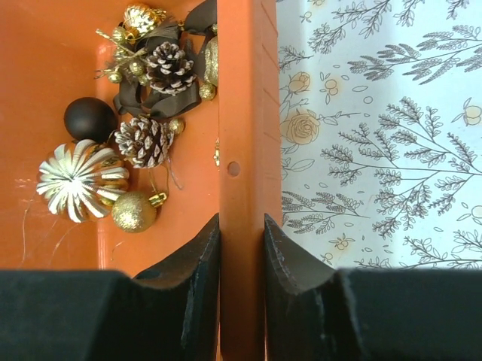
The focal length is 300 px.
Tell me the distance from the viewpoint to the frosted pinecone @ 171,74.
239mm

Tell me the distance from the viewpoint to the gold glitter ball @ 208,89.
237mm

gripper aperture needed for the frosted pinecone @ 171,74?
37mm

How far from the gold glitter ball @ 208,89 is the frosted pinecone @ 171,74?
33mm

